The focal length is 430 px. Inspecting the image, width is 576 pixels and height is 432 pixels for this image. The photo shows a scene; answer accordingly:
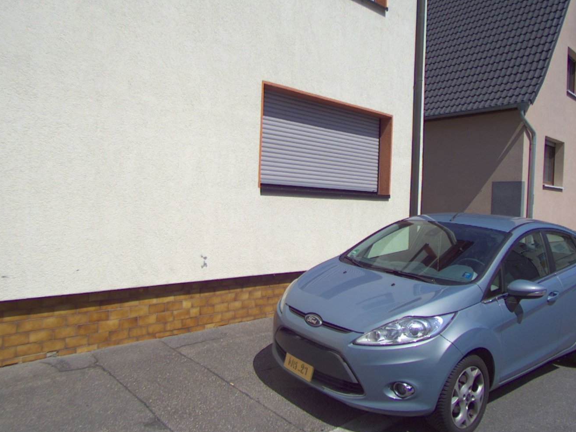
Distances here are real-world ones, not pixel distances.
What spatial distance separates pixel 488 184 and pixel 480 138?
122cm

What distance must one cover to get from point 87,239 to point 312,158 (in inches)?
127

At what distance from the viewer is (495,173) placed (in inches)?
462

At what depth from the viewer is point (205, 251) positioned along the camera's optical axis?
4.76m

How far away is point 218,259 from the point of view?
487 centimetres

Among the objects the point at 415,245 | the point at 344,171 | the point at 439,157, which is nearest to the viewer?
the point at 415,245

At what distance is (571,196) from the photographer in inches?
550

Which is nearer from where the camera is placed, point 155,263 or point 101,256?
point 101,256

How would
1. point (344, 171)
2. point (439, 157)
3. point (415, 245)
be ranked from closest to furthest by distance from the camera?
point (415, 245) < point (344, 171) < point (439, 157)

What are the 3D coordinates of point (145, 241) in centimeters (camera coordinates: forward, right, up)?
(425, -144, -25)

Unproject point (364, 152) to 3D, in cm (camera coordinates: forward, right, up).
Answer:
(685, 116, 95)

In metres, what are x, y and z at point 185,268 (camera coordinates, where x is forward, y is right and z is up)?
(4.57, -1.11, -0.54)

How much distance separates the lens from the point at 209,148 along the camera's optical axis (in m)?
4.73

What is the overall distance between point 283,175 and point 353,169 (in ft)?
4.58

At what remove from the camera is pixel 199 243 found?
4.68 metres

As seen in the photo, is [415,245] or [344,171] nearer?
[415,245]

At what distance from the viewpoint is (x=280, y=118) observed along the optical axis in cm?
565

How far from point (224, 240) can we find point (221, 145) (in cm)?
103

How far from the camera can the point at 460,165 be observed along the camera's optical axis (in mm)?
12339

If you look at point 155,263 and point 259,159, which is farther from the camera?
point 259,159

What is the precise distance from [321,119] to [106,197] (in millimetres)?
3302

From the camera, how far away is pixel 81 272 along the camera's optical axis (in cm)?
384

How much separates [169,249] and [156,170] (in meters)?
0.80
